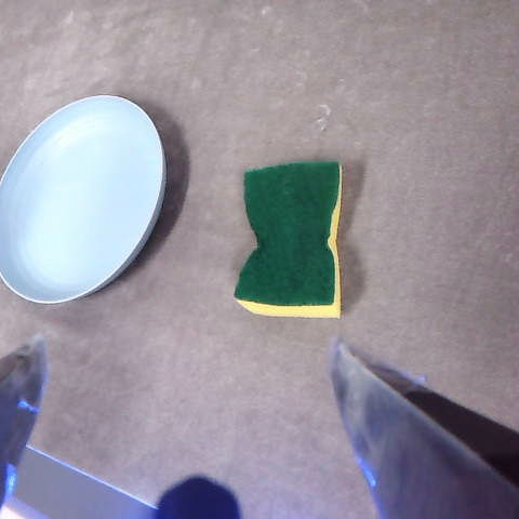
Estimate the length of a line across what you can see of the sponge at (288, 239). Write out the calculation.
Real size ≈ 10.4 cm
Endpoints: (288, 316), (289, 163)
Apparent size = √((289 − 288)² + (316 − 163)²) = 153 px
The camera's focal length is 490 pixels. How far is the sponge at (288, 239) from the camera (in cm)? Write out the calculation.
Depth = focal length × real size / apparent size = 490 × 10.4 / 153 = 33.3 cm
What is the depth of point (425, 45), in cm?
34.8
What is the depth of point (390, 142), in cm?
34.0
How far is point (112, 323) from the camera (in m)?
0.412
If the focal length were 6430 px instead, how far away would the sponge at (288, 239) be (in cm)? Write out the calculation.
Depth = focal length × real size / apparent size = 6430 × 10.4 / 153 = 437.1 cm
